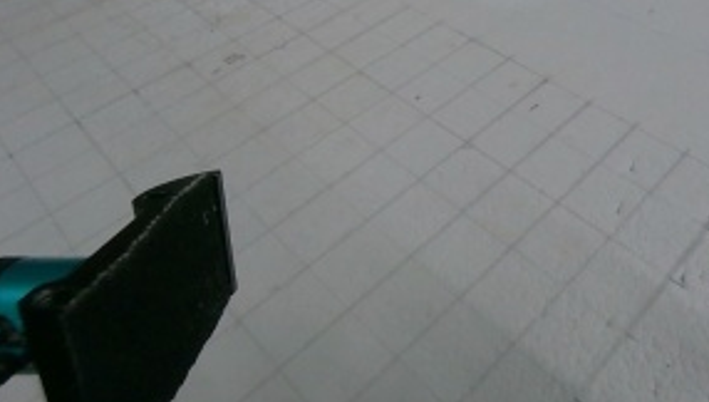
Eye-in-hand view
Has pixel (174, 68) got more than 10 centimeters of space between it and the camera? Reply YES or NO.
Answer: YES
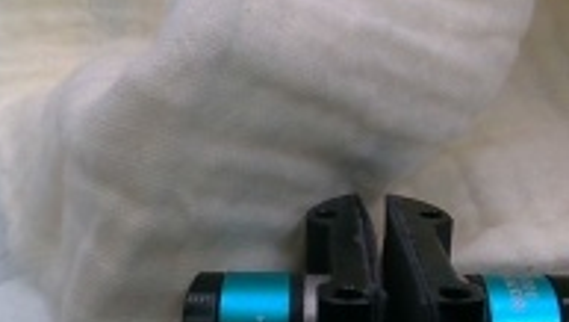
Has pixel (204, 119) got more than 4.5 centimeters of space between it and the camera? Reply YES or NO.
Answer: YES
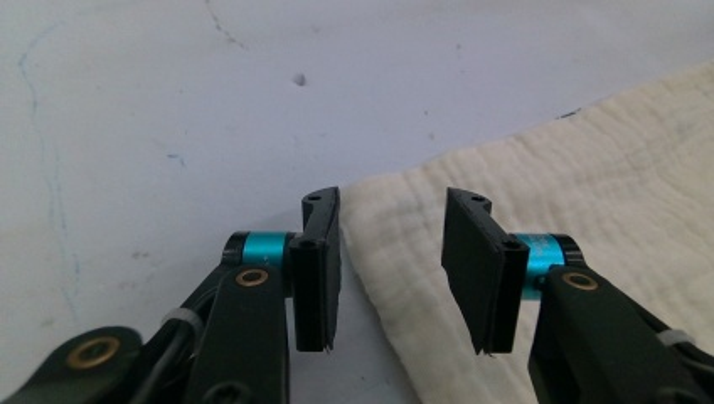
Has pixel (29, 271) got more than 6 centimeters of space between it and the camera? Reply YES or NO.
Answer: YES
